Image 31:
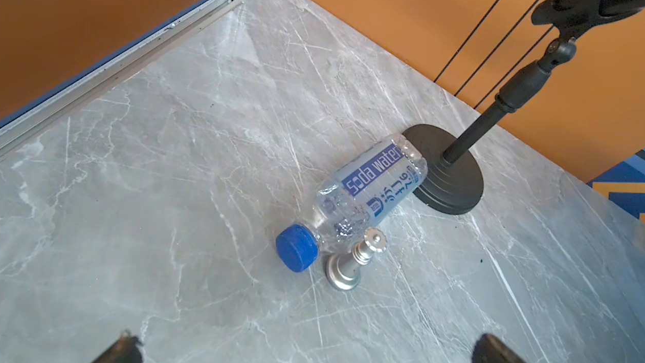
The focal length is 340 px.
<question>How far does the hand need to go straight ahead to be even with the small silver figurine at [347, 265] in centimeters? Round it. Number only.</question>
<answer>15</answer>
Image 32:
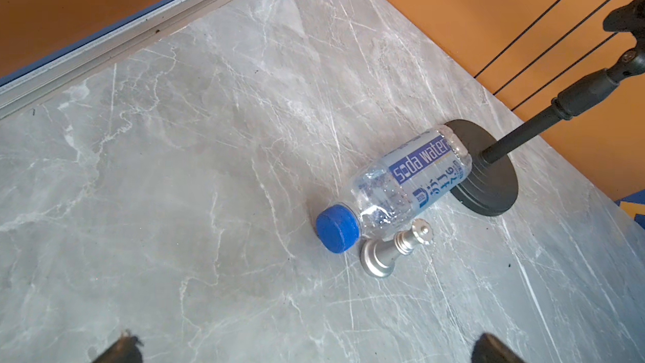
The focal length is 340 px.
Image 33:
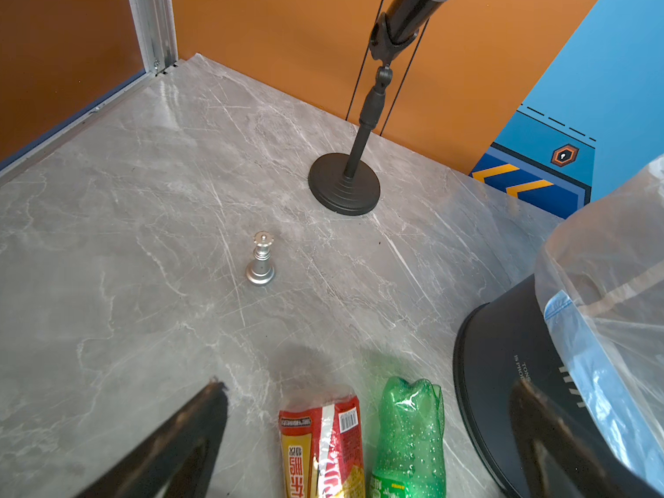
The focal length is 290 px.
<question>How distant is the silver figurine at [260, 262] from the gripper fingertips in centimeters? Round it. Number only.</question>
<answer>24</answer>
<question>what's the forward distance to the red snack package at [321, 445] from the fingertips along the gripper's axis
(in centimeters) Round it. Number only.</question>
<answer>6</answer>
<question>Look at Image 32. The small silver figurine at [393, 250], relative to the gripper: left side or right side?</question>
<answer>right</answer>
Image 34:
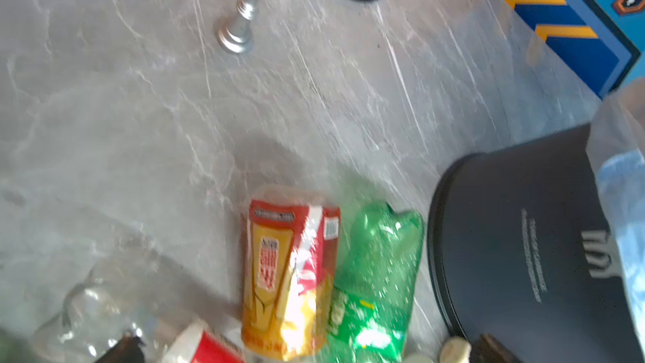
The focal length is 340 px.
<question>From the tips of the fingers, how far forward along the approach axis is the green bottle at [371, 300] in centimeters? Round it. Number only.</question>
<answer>11</answer>
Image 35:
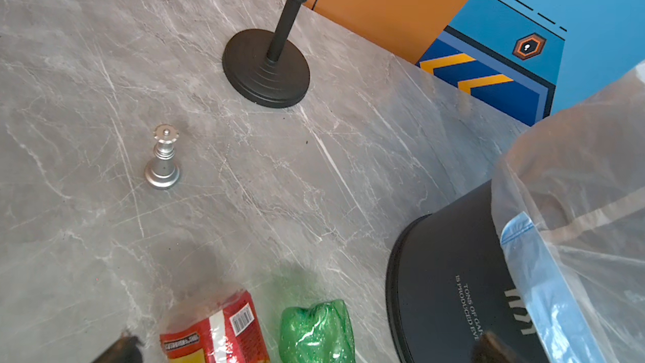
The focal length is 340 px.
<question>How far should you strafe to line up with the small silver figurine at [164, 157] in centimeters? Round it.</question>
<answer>12 left</answer>
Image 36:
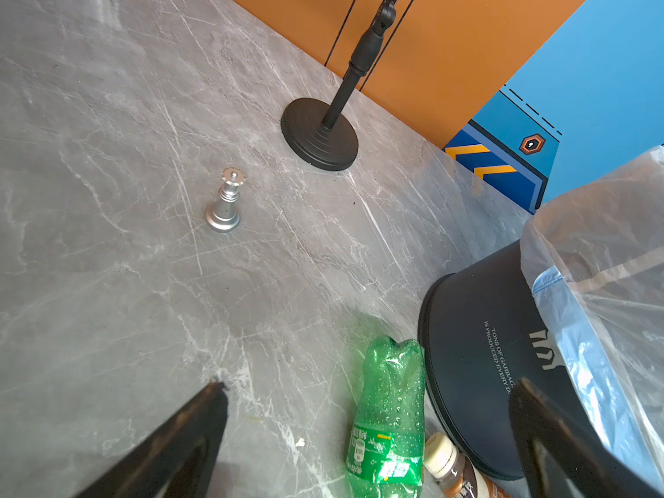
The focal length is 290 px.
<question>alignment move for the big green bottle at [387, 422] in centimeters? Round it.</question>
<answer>2 right / 14 down</answer>
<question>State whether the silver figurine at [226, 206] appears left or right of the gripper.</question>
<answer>left</answer>
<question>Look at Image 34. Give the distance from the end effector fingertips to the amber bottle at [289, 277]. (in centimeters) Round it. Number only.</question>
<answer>12</answer>
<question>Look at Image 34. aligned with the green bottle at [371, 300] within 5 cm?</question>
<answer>No.</answer>
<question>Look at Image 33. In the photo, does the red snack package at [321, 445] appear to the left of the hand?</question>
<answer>Yes.</answer>
